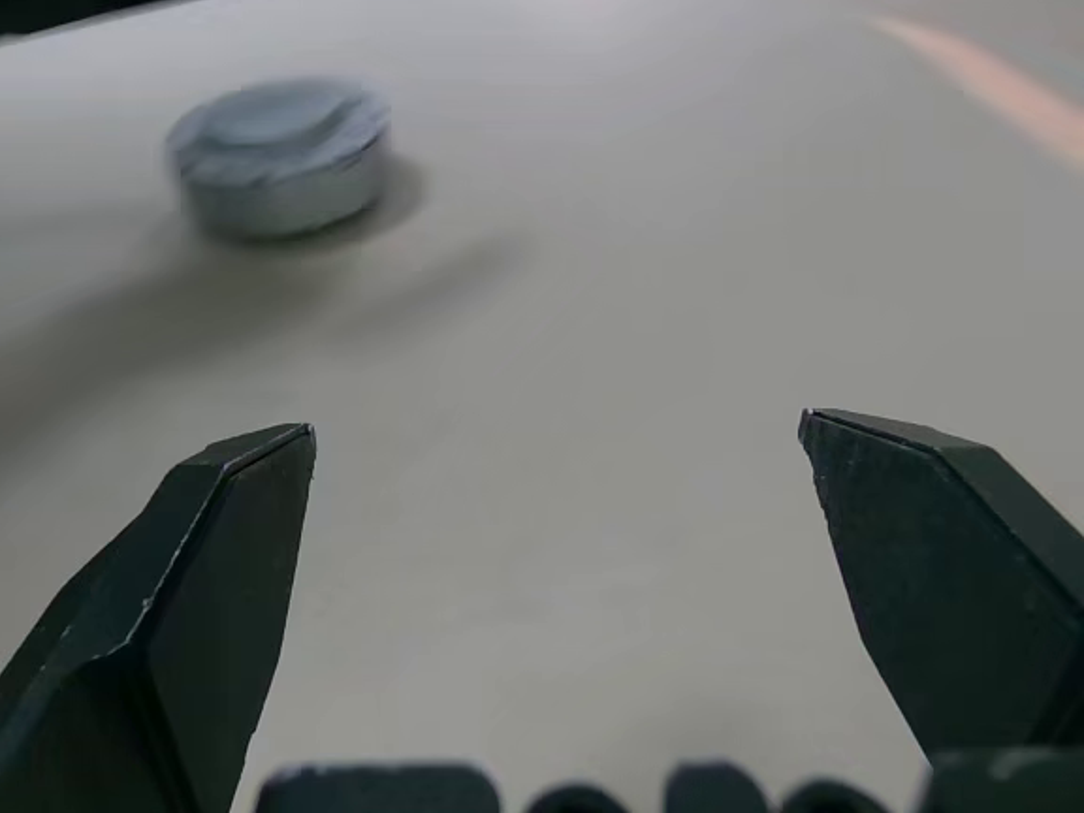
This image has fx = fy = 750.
In this picture, how far from the camera is the item at pixel (277, 115), in cm? Answer in a sentence.

Its depth is about 29.5cm.

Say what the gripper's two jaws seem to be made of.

They look like hard plastic or painted metal, though the photo doesn't make it certain.

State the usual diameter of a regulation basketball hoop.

A regulation basketball hoop is 18 inches, or about 46 centimetres, across on the inside.

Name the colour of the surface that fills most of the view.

Light grey

The item at pixel (285, 196): how wide, in cm? Tell me briefly.

Best guess: 8.3cm.

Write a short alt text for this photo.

Open gripper near a small round object

